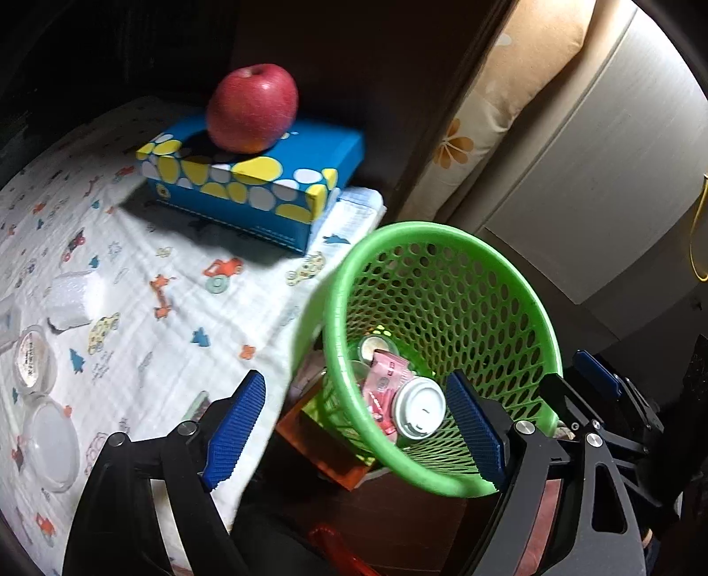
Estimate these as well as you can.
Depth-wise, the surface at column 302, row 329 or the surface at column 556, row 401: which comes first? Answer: the surface at column 556, row 401
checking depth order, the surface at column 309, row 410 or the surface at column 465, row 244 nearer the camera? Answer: the surface at column 465, row 244
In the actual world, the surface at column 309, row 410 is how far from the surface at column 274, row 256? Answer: approx. 246 mm
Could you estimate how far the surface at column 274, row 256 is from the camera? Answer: approx. 265 mm
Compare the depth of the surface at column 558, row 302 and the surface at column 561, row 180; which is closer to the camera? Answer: the surface at column 561, row 180
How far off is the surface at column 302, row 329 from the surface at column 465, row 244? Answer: approx. 207 mm
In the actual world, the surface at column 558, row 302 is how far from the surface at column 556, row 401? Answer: approx. 661 mm
